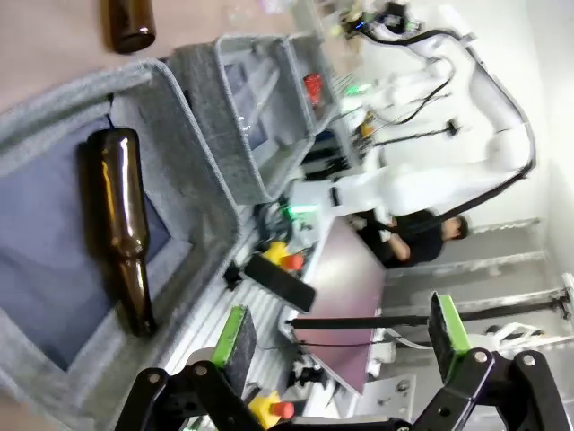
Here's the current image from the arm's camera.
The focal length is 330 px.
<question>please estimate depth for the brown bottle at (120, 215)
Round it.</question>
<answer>27 centimeters</answer>
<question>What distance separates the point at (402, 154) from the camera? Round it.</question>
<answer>313 centimeters</answer>
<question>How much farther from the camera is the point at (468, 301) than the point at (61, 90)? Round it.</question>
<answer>257 centimeters</answer>
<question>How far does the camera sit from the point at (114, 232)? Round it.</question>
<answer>27 centimeters</answer>
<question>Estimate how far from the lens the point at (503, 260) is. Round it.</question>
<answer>287 centimeters</answer>
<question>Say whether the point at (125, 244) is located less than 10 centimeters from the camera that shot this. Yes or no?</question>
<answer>no</answer>
